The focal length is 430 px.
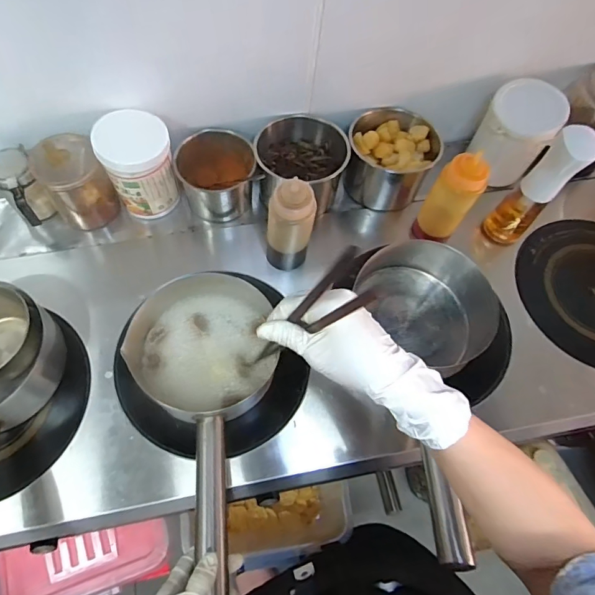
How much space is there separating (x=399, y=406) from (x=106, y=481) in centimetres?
100.3

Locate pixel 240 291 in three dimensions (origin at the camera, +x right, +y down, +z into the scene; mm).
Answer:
(-91, -9, 679)

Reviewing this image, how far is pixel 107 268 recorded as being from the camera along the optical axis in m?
0.86

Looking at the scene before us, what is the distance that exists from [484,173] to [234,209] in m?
0.41

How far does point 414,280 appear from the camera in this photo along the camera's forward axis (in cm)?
74.8

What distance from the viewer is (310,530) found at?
0.92 m

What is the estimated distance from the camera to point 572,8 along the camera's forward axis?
4.551ft

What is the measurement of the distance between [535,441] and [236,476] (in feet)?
2.60

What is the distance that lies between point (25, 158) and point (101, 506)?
84.9 centimetres

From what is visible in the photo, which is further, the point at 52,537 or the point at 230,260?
the point at 230,260

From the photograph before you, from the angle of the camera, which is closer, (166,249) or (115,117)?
(115,117)

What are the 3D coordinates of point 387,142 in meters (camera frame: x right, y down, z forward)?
(0.164, -0.285, 0.792)

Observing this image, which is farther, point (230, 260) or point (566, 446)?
point (566, 446)

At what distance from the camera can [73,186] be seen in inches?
25.94

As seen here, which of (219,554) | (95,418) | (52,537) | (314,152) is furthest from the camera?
(95,418)

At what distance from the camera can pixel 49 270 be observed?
2.614 feet

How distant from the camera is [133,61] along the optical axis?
0.94 m

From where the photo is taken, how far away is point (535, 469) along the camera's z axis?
0.35 meters

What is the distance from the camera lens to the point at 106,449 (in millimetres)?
1078

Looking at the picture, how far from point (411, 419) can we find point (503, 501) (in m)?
0.10

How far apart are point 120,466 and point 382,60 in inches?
45.46

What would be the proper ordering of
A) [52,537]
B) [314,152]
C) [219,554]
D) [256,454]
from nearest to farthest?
[219,554], [52,537], [314,152], [256,454]

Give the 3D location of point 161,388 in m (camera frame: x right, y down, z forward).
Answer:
(-0.194, 0.130, 0.598)
